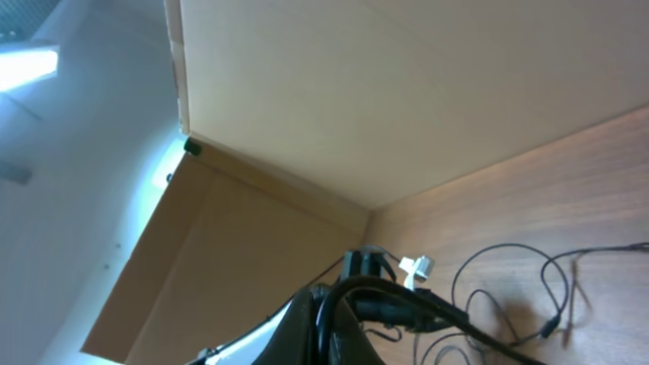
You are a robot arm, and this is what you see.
Q: Give me the range from the camera to the cardboard wall at 355,92. Measure in centimeters. Return JSON.
A: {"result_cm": 70.4}
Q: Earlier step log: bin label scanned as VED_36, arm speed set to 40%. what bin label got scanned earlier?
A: The bin label scanned was VED_36.
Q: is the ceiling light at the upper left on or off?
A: on
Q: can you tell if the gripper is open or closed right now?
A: No, the view doesn't show clearly whether the gripper is open or closed.
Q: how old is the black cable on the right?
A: can't tell from a photo
